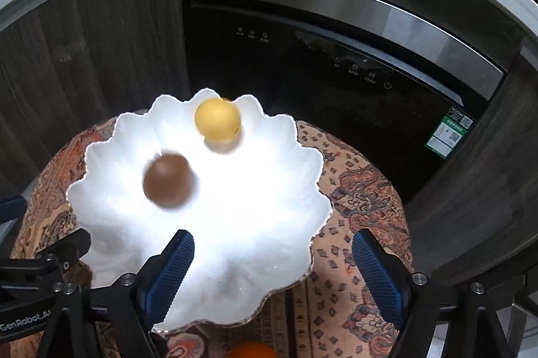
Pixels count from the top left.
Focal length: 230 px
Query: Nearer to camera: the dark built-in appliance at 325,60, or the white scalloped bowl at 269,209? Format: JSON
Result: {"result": "white scalloped bowl"}
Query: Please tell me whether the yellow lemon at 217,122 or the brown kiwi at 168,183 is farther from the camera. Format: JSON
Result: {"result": "yellow lemon"}
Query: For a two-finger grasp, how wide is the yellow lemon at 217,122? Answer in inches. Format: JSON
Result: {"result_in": 2.2}
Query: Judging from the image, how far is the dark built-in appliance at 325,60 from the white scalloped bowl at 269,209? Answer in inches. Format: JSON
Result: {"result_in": 9.5}
